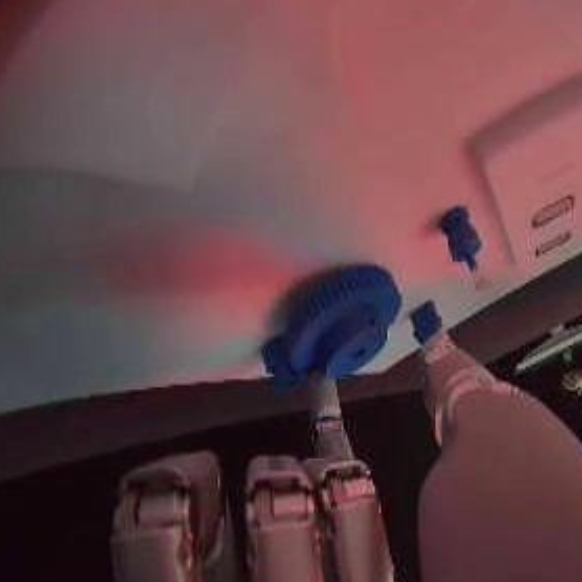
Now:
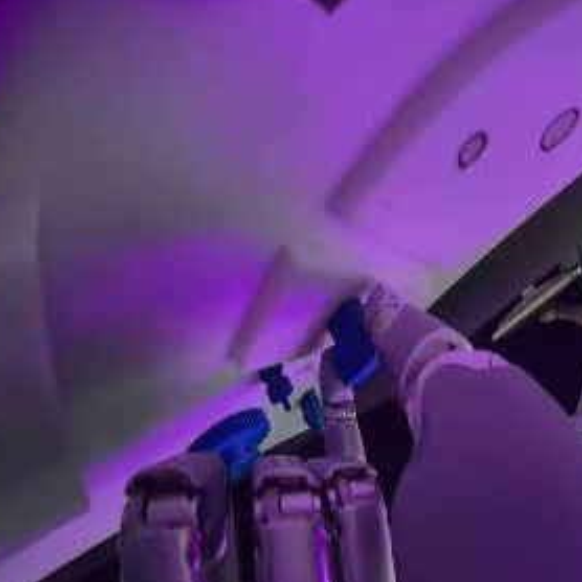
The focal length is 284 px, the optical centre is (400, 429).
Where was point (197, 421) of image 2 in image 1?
[356, 229]
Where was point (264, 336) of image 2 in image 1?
[530, 144]
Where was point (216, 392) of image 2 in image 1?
[409, 195]
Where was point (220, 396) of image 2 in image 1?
[404, 209]
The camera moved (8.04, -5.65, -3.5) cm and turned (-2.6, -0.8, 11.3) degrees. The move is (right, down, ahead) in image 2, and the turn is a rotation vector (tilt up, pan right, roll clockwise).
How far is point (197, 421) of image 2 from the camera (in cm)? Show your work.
Same point in image 1: (356, 229)
Lens distortion: too large to triangulate
Depth ≈ 12.8 cm
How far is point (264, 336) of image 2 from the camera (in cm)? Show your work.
Same point in image 1: (530, 144)
Lens distortion: too large to triangulate
Depth ≈ 10.0 cm
